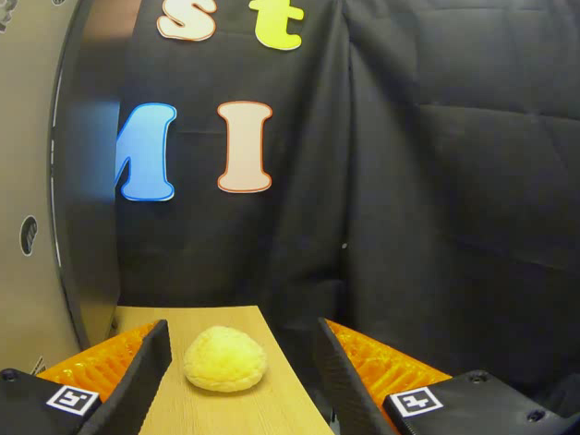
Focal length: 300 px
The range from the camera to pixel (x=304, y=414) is 38.7 centimeters.
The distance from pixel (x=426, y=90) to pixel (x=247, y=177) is 59.7 centimeters.
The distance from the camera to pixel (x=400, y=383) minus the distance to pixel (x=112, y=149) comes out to -44.0 centimeters.
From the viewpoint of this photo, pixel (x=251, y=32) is 81.8 centimeters away.
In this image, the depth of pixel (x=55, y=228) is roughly 26.9 centimeters.
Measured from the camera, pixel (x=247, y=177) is 86.1 centimeters away.
